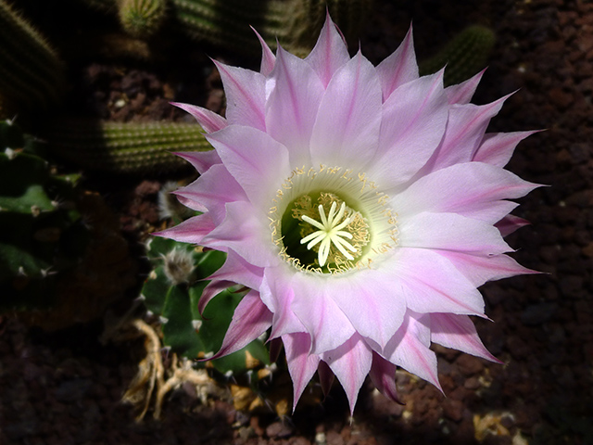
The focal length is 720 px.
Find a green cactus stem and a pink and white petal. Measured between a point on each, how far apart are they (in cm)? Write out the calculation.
Green cactus stem: pixel (124, 144), depth ≈ 27.3 cm
Pink and white petal: pixel (463, 192), depth ≈ 19.0 cm
Gap across the image ≈ 11.2 cm
Depth gap = 27.3 - 19.0 = 8.3 cm
Total distance = √(gap across the image² + depth gap²) = √(11.2² + 8.3²) = 13.9 cm
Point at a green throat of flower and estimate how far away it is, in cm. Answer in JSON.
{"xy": [331, 221], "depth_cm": 21.9}
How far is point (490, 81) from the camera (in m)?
0.32
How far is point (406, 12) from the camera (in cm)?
33.1
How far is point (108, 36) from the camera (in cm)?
29.4
